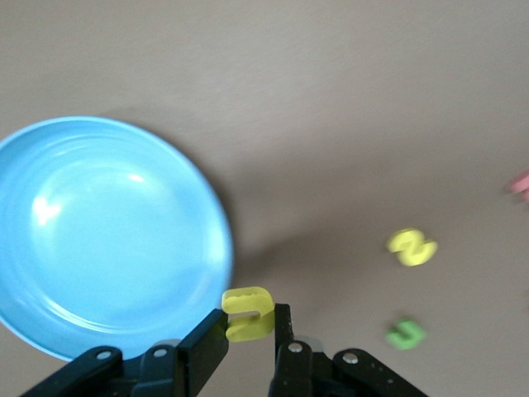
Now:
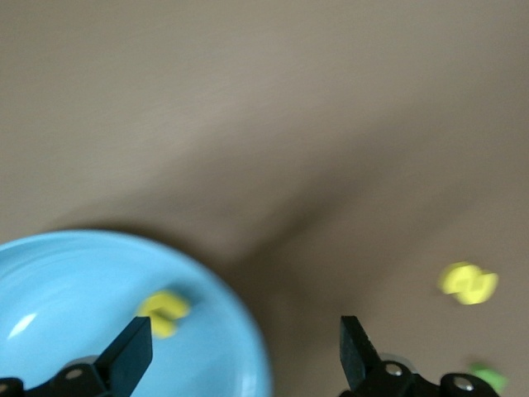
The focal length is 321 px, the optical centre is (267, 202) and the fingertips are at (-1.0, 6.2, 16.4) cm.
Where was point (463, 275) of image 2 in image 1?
[408, 238]
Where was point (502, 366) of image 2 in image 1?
[425, 322]
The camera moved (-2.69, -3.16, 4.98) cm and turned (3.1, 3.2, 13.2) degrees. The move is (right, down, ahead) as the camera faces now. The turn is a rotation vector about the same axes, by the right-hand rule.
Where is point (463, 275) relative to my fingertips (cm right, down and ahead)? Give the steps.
Same point in image 1: (408, 238)
Lens distortion: small
Corrected for the turn = (408, 238) rotated by (-3.1, -3.2, -13.2) degrees = (394, 224)
Shift in x = 394 - 463 = -69 px
Pixels from centre = 394 - 267 = 127 px
Depth = (focal length * move right - pixels from centre * move ahead) / shift = (321 * (-2.69) - 127 * 4.98) / (-69) = (-863.49 - 632.46) / (-69) = -1495.95 / (-69) = 21.7 cm
Right of the camera ≈ 13.4 cm
Down from the camera ≈ 5.0 cm
From the fingertips = (right, down, depth) - fingertips = (13.4, 5.0, 21.7) - (-1.0, 6.2, 16.4) = (14.4, -1.2, 5.3) cm
Would the fingertips close on that exact spot? no
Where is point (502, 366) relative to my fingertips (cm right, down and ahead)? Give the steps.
Same point in image 1: (425, 322)
Lens distortion: small
Corrected for the turn = (425, 322) rotated by (-3.1, -3.2, -13.2) degrees = (431, 301)
Shift in x = 431 - 502 = -71 px
Pixels from centre = 431 - 267 = 164 px
Depth = (focal length * move right - pixels from centre * move ahead) / shift = (321 * (-2.69) - 164 * 4.98) / (-71) = (-863.49 - 816.72) / (-71) = -1680.21 / (-71) = 23.7 cm
Right of the camera ≈ 17.6 cm
Down from the camera ≈ 12.3 cm
From the fingertips = (right, down, depth) - fingertips = (17.6, 12.3, 23.7) - (-1.0, 6.2, 16.4) = (18.6, 6.1, 7.3) cm
Would the fingertips close on that exact spot? no
